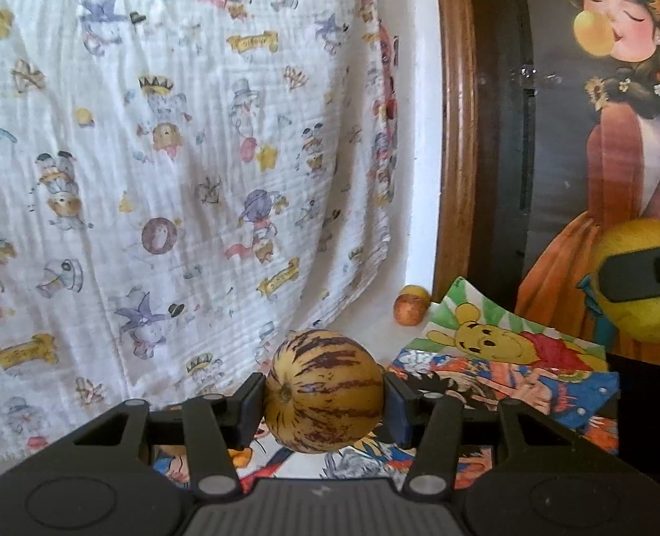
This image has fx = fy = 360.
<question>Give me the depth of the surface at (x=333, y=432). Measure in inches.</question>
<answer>Approximately 4.6 inches.</answer>
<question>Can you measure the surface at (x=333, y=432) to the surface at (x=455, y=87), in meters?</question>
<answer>Approximately 0.738 meters.</answer>
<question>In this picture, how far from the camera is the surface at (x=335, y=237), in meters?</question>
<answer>Approximately 0.554 meters.</answer>
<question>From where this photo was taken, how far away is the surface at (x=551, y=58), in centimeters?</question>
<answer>Approximately 67.3 centimeters.</answer>
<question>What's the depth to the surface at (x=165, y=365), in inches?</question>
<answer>Approximately 13.2 inches.</answer>
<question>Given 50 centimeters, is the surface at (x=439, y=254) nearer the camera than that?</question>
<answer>No.</answer>
